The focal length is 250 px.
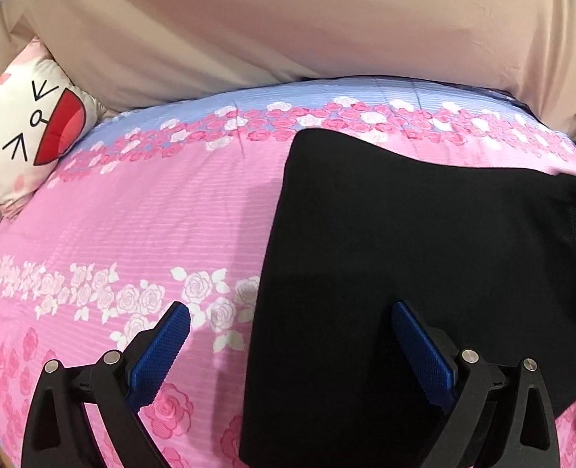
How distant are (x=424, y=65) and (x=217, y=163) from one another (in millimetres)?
389

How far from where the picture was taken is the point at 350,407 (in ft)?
0.295

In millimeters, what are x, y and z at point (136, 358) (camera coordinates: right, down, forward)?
(-52, 43, 67)

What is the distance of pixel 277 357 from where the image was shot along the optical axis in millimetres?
105

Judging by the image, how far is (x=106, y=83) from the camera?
37.6 cm

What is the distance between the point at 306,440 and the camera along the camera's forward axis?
0.080 meters

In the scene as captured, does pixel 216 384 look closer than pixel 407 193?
Yes

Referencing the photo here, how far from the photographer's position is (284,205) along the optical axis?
0.521 ft

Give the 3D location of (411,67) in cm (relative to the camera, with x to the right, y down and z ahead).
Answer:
(21.9, -29.4, 33.1)

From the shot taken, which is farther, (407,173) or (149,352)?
(407,173)

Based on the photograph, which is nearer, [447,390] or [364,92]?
[447,390]

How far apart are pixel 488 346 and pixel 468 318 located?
0.077 ft

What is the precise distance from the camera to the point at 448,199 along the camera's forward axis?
0.163 metres

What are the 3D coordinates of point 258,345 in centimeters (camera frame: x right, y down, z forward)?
(-1.4, 5.3, 11.0)

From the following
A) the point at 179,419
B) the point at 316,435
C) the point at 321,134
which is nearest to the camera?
the point at 316,435

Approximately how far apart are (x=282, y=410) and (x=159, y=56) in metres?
0.531

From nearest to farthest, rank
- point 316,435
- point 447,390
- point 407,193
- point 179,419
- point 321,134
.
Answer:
point 447,390, point 316,435, point 179,419, point 407,193, point 321,134

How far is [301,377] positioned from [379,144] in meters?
0.262

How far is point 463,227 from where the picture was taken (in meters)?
0.147

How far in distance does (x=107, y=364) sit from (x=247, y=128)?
12.84 inches

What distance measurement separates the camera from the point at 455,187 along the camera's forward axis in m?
0.170

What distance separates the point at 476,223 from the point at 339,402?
15.5 cm

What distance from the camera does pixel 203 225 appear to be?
0.653 ft
